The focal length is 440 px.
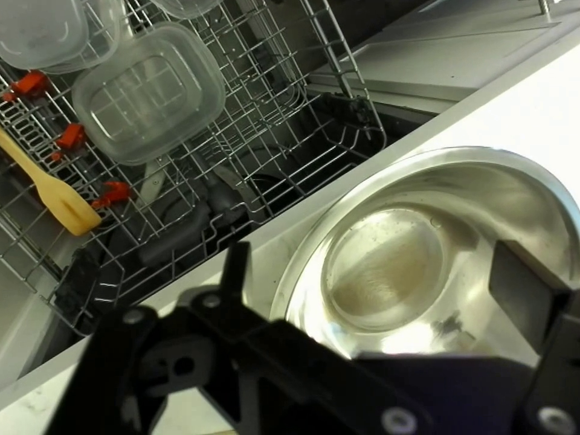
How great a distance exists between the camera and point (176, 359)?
0.113 m

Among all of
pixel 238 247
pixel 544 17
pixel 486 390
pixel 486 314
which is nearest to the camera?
pixel 486 390

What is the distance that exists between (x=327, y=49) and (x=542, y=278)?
0.560 meters

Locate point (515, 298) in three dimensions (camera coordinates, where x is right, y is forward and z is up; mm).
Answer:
(73, 143, -26)

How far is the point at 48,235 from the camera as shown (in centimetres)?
69.4

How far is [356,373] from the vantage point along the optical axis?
8.0 centimetres

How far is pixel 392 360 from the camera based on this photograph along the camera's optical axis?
0.316 feet

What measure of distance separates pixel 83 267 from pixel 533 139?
643mm

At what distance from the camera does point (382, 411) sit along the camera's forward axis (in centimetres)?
7.0

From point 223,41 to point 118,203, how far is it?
0.317 m

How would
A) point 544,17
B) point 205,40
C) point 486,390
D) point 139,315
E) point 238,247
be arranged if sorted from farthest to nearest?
1. point 205,40
2. point 544,17
3. point 238,247
4. point 139,315
5. point 486,390

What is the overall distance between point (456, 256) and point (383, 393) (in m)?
0.390

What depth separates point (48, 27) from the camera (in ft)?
1.803

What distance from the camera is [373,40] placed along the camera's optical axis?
3.751 ft

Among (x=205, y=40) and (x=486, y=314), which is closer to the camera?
(x=486, y=314)

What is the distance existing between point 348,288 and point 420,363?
34.4cm

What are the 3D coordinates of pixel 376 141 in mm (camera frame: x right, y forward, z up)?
(130, 667, 114)

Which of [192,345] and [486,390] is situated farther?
[192,345]

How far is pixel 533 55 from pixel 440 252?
0.748ft

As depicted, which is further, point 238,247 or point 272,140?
point 272,140

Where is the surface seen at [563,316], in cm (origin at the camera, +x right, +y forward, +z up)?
(6.3, 10.1, -2.3)

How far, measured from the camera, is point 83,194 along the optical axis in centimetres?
71.8

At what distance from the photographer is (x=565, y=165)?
46.5cm
